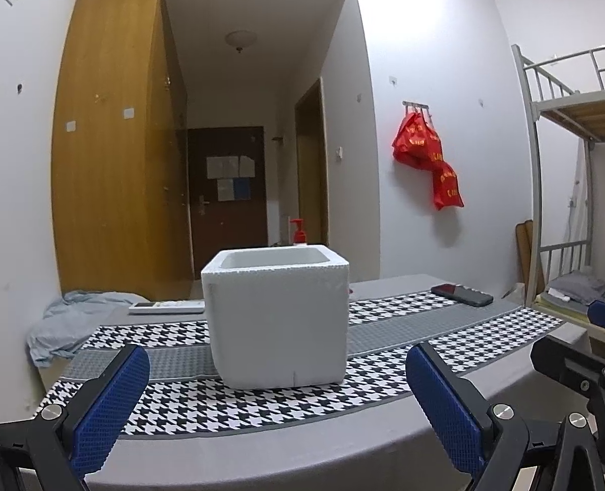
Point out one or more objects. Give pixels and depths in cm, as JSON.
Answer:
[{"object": "foam box", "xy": [277, 315], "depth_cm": 35.7}]

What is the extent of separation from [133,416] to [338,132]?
2.185 meters

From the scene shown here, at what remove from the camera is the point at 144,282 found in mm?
1511

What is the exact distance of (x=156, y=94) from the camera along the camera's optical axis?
1.620m

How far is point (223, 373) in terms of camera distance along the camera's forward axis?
359mm

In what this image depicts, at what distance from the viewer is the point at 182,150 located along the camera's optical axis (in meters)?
3.306

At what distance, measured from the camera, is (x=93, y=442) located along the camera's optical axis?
2.26 inches

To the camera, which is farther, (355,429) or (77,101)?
(77,101)

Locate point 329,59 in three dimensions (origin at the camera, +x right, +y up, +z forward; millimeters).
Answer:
(239, 1469, 2131)

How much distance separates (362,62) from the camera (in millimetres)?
1684

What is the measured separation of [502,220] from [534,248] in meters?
0.812

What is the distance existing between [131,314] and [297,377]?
18.73 inches

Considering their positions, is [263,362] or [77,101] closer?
[263,362]

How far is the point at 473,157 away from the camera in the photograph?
1.888 meters

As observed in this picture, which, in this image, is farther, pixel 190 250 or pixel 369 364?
pixel 190 250

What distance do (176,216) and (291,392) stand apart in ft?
8.717

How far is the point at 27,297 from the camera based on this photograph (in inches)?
39.35

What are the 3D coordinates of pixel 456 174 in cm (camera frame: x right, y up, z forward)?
(96.2, 44.0, 173.6)
